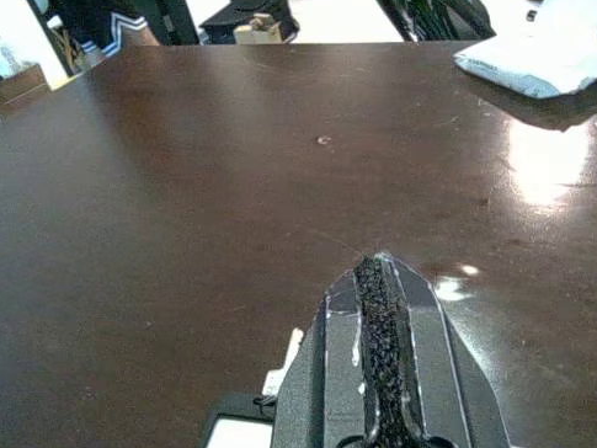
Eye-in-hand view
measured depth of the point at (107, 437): 11.7 inches.
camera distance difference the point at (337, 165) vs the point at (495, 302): 6.5 inches.
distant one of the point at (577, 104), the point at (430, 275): The point at (577, 104).
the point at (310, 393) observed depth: 3.0 inches.
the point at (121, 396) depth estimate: 12.5 inches.
